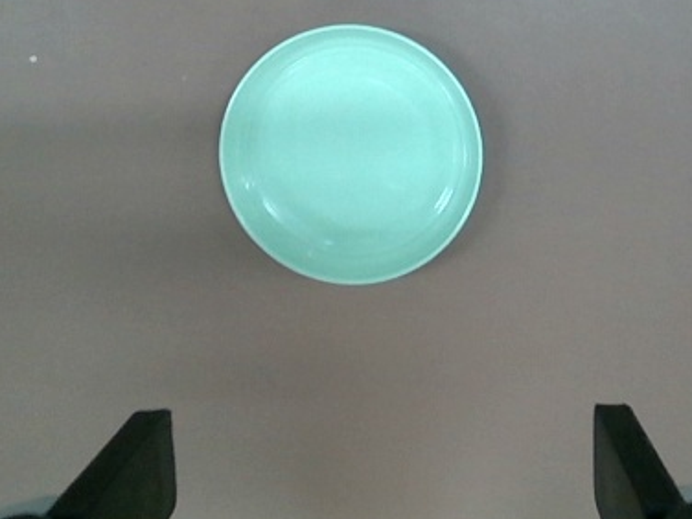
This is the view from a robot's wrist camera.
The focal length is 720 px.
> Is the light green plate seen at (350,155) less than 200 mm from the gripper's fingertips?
No
